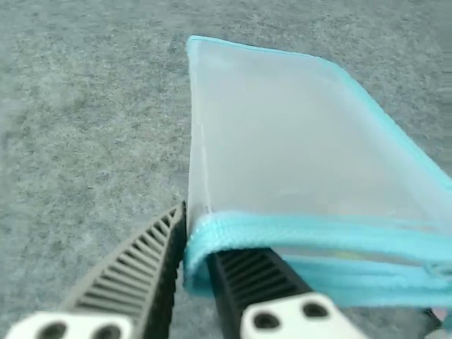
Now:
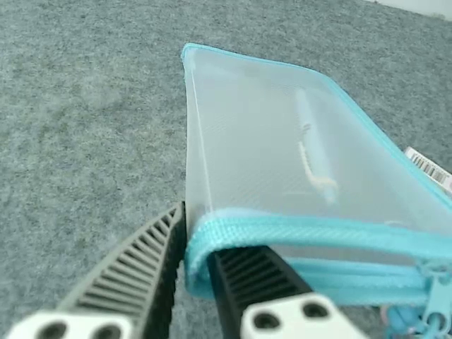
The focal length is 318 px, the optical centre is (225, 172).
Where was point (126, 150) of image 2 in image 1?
[93, 148]
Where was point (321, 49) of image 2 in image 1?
[283, 26]
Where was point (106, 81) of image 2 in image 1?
[65, 79]
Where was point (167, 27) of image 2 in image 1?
[124, 17]
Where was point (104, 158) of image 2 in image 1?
[72, 158]
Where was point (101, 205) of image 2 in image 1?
[73, 206]
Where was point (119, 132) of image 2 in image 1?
[83, 130]
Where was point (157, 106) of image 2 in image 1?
[121, 100]
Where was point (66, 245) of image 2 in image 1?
[42, 249]
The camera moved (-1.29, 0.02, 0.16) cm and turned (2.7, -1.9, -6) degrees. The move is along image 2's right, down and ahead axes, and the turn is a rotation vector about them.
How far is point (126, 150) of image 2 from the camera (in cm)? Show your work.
Same point in image 1: (93, 148)
Lens distortion: small
With the camera's turn undone = (93, 148) rotated by (-2.7, 1.9, 6) degrees = (108, 150)
Shift in x = 108 - 126 = -18 px
Pixels from centre = 108 - 225 = -117 px
Depth = (focal length * move right - pixels from centre * move ahead) / shift = (318 * (-1.29) - (-117) * 0.16) / (-18) = (-410.22 - (-18.72)) / (-18) = -391.5 / (-18) = 21.8 cm
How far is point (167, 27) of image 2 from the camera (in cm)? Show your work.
Same point in image 1: (124, 17)
Lens distortion: small
With the camera's turn undone = (124, 17) rotated by (-2.7, 1.9, 6) degrees = (153, 28)
Shift in x = 153 - 167 = -14 px
Pixels from centre = 153 - 225 = -72 px
Depth = (focal length * move right - pixels from centre * move ahead) / shift = (318 * (-1.29) - (-72) * 0.16) / (-14) = (-410.22 - (-11.52)) / (-14) = -398.7 / (-14) = 28.5 cm
